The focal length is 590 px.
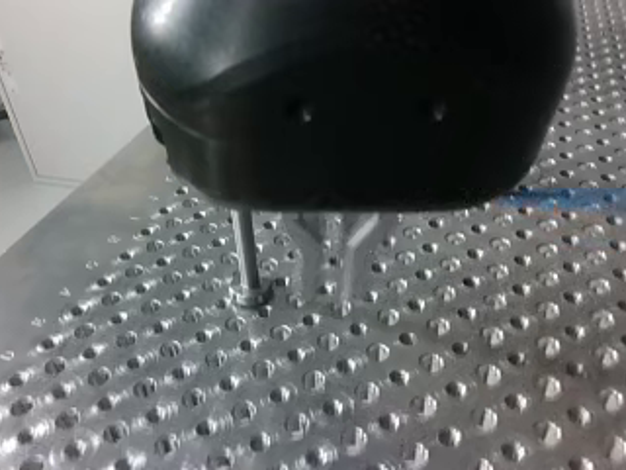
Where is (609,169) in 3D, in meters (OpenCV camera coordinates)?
(0.159, -0.035, 0.331)

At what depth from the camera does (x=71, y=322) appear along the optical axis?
0.251 metres

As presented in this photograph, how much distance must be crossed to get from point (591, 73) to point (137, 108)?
1239mm

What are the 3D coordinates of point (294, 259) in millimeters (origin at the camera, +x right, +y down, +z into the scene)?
(-9, 12, 279)

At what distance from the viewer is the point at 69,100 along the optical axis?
4.983 ft

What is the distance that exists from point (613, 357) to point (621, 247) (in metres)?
0.072

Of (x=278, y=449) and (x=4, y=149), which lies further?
(x=4, y=149)

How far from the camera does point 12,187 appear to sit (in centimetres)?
172.1

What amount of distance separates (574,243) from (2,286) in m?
0.267

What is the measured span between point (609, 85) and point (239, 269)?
0.300 meters

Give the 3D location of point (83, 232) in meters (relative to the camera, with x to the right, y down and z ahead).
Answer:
(-0.119, -0.002, 0.304)

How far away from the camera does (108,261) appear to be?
28.4 cm

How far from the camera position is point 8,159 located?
1865 millimetres

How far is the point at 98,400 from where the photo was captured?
21.6 cm

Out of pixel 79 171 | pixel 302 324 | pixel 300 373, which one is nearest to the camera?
pixel 300 373

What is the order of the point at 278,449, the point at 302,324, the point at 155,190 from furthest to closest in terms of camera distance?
1. the point at 155,190
2. the point at 302,324
3. the point at 278,449

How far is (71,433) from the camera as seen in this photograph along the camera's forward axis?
20.5cm

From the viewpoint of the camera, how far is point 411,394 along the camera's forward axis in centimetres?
21.5

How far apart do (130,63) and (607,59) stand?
1188mm

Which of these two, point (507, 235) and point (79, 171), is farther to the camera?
point (79, 171)

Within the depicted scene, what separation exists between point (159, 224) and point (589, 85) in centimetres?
30.8

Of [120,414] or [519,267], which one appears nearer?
[120,414]

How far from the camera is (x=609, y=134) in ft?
1.194
